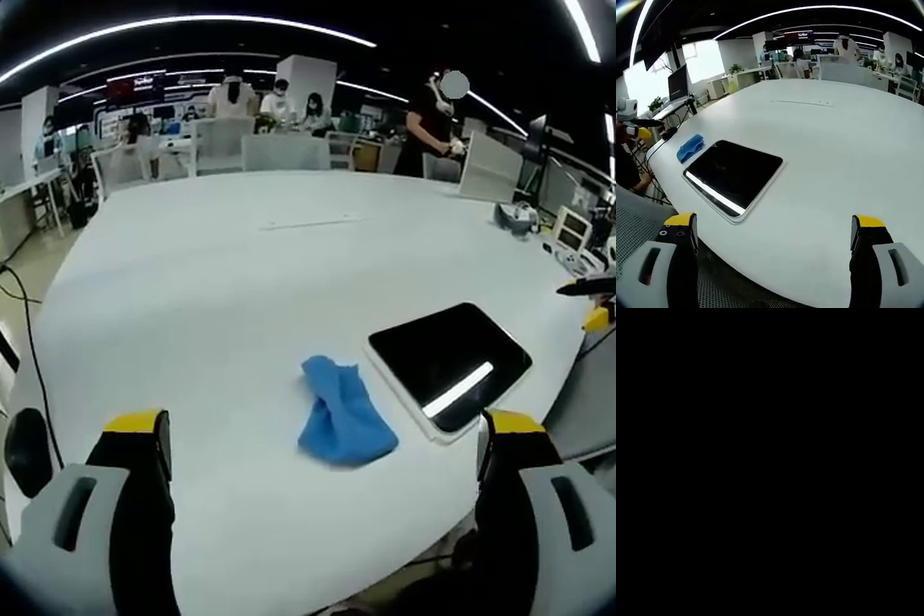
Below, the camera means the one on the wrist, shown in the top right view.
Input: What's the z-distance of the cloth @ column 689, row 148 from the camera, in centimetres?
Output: The cloth @ column 689, row 148 sits about 37.8 centimetres away.
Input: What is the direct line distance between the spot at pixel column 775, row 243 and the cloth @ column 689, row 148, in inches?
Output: Roughly 14.6 inches in a straight line.
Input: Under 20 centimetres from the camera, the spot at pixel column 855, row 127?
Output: No.
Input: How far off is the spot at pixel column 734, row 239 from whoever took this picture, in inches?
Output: Roughly 6.7 inches from the viewpoint.
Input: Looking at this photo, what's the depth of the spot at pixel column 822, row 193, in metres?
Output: Estimated at 0.216 metres.
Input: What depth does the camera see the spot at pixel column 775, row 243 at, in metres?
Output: Roughly 0.162 metres from the viewpoint.
